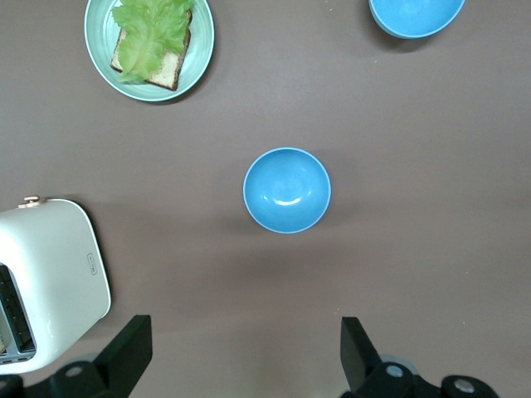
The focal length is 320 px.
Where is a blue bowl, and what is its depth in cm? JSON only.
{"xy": [286, 182], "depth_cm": 53.1}
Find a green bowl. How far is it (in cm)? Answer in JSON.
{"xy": [102, 31], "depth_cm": 50.1}
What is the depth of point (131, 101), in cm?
53.1
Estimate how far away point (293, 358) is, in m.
0.610
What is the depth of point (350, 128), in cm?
52.7
